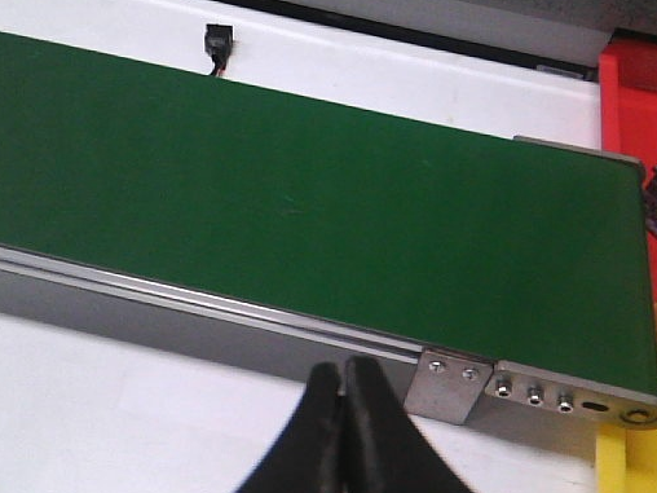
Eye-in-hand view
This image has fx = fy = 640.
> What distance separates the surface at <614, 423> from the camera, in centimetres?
29.9 cm
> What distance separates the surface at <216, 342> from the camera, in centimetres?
33.2 cm
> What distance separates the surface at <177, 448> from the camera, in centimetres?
32.7 cm
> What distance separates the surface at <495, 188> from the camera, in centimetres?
35.4 cm
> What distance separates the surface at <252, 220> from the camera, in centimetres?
32.9 cm
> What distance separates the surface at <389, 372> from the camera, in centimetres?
31.8 cm
